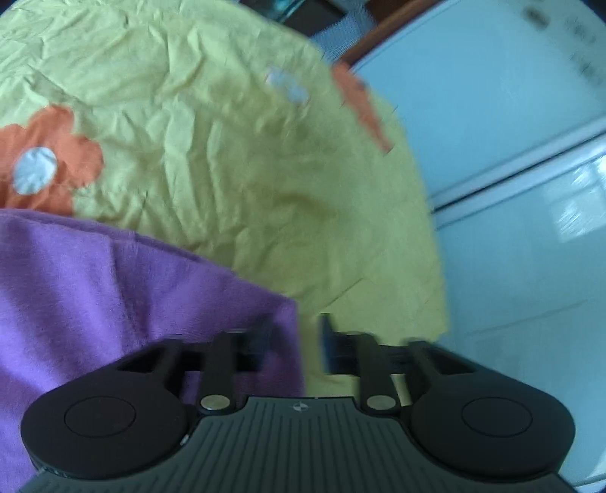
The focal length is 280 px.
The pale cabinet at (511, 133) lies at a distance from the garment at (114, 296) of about 81.9 cm.
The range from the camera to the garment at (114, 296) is 12.4 cm.
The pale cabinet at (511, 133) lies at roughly 51.4 cm from the camera.
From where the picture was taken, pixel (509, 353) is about 46.2 cm away.
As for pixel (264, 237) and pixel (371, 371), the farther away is pixel (264, 237).
